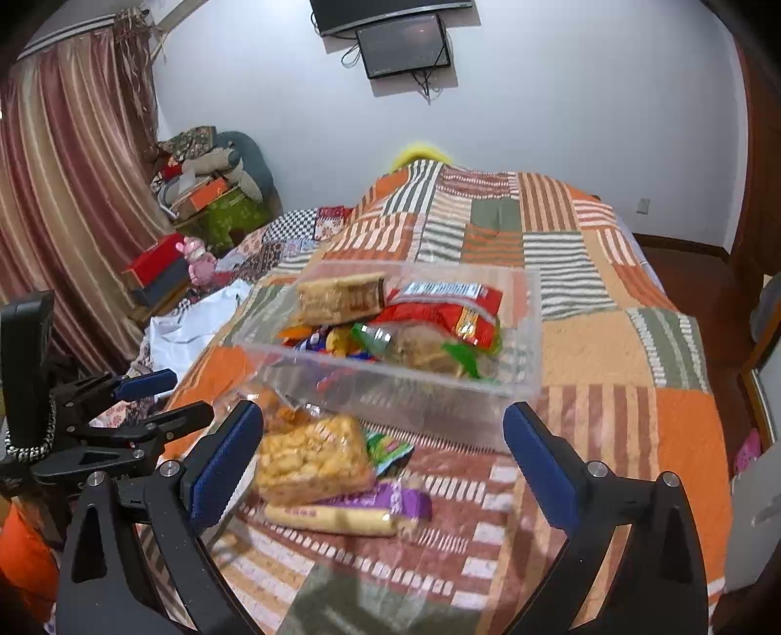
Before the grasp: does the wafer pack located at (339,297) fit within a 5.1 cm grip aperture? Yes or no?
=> Yes
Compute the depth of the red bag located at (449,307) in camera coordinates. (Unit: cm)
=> 24.0 cm
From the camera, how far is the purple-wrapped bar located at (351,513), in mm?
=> 161 mm
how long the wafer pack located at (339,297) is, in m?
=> 0.079 m
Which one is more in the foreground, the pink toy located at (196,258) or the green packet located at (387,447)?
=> The green packet
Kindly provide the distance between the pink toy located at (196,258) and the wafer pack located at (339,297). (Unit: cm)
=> 98.5 cm
